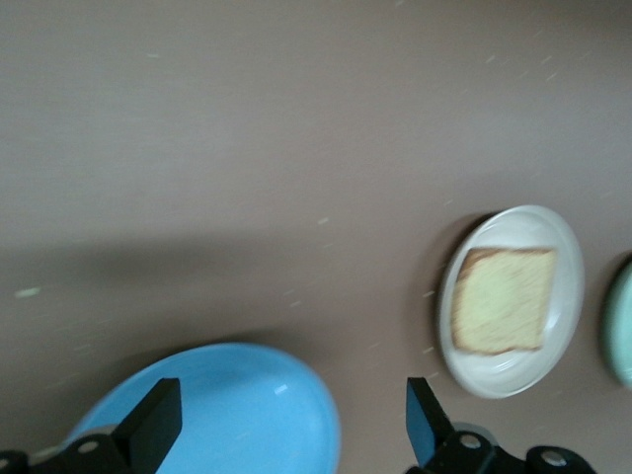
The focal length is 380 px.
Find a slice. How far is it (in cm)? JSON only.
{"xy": [504, 283], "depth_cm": 38.0}
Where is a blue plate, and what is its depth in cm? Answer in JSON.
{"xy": [260, 414], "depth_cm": 30.6}
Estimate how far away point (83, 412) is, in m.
0.260
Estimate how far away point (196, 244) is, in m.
0.279
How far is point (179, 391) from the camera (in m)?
0.149
